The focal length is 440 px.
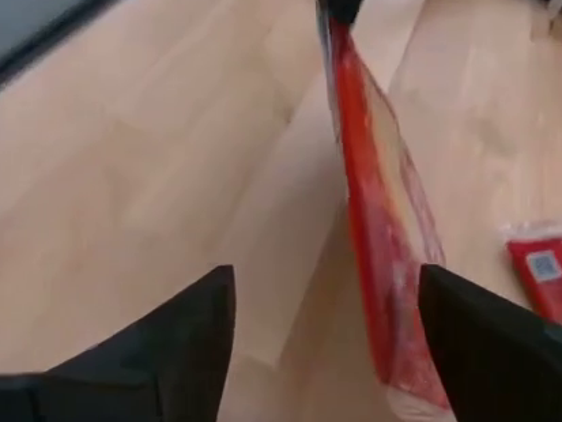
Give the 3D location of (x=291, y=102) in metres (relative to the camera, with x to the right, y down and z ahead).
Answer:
(0.007, -0.065, 0.265)

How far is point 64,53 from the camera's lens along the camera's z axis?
0.264 m

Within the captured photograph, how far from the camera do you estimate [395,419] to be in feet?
0.540

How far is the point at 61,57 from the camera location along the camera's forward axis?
0.261m

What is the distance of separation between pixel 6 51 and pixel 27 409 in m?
0.283

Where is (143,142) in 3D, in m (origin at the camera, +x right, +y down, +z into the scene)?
(-0.071, -0.036, 0.230)

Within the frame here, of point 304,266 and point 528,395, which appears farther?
point 304,266

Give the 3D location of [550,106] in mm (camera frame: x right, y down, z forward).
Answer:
(188, -73, 299)

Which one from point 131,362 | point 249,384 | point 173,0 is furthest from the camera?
point 173,0

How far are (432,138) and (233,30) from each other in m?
0.152

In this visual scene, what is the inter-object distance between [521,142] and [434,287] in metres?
0.222

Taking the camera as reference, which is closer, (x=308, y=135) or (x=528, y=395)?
(x=528, y=395)

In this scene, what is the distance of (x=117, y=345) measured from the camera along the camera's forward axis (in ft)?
0.217

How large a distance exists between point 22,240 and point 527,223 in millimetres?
246

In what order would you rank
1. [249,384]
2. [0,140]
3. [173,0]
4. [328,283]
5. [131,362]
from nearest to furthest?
[131,362]
[249,384]
[328,283]
[0,140]
[173,0]

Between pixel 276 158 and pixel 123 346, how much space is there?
0.584 ft

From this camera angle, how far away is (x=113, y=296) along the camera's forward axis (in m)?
0.179

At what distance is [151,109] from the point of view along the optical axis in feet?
0.803

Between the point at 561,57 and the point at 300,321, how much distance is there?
12.43 inches

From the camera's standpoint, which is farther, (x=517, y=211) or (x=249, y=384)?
(x=517, y=211)

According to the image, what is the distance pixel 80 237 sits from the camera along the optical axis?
0.193 meters

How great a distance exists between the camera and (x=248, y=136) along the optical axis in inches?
9.55

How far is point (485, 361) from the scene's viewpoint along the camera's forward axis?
7.6cm
